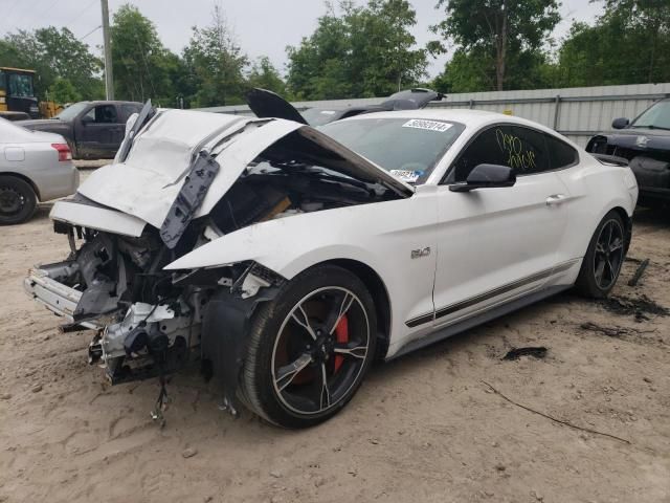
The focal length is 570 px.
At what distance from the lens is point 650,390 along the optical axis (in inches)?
126

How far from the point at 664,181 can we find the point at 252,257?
6658 mm

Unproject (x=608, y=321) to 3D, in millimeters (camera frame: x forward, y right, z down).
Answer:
(4266, 2056, 523)

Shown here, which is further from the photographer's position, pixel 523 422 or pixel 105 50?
pixel 105 50

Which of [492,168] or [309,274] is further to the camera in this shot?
[492,168]

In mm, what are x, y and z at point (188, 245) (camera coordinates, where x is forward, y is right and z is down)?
(2662, -685, -27)

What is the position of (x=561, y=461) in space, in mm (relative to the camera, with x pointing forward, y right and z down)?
(2533, 1011, 936)

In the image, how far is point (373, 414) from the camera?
9.53 ft

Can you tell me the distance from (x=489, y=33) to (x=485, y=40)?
382mm

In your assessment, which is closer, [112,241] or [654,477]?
[654,477]

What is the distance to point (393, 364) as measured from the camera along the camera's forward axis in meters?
3.49

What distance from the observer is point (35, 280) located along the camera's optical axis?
10.2ft

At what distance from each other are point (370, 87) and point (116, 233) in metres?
29.5

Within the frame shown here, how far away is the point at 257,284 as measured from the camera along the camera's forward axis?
2.45 metres

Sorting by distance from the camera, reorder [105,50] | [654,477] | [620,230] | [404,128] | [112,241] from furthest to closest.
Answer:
[105,50] → [620,230] → [404,128] → [112,241] → [654,477]

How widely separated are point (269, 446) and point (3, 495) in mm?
1096

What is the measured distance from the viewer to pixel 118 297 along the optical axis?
2801mm

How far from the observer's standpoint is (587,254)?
14.6 feet

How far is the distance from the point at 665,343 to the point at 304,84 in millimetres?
38852

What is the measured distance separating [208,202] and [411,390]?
1.53m

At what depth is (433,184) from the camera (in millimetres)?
3248

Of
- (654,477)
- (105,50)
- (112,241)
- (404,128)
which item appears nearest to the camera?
(654,477)

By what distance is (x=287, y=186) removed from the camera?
3.30 metres
